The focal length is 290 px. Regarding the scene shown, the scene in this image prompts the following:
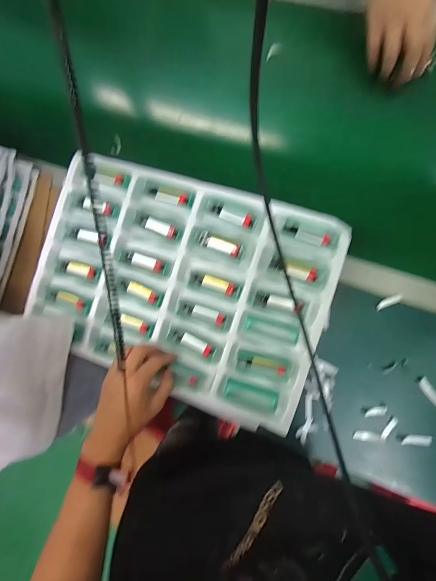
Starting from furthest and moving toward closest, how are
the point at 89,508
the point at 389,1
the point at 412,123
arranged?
the point at 412,123, the point at 389,1, the point at 89,508

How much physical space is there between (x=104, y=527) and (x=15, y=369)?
227mm

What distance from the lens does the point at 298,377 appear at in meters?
0.420

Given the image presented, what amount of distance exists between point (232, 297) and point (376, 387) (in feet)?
0.948

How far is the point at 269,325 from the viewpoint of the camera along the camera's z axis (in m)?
0.426

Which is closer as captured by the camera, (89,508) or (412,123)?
(89,508)

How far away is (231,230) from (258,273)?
0.077 metres

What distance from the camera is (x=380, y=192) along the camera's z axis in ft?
1.974

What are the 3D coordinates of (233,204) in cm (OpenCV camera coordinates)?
(2.4, -13.0, 44.0)

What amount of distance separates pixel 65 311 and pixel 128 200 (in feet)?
0.696

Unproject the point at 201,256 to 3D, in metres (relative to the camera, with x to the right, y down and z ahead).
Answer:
(-0.025, -0.052, 0.446)

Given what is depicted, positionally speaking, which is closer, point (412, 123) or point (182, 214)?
point (182, 214)

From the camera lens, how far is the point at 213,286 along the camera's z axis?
17.40 inches

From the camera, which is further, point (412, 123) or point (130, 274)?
point (412, 123)

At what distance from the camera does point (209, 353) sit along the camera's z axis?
442 millimetres

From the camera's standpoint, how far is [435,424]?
510mm

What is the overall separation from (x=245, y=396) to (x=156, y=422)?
584 mm

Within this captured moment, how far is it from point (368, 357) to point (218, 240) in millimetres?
317

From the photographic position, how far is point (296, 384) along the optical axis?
0.419 metres

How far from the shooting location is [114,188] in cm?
47.5

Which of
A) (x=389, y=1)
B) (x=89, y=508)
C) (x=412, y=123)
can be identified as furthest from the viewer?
(x=412, y=123)

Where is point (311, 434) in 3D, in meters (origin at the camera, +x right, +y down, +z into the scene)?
(0.158, 0.244, 0.496)

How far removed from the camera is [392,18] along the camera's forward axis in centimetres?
42.0
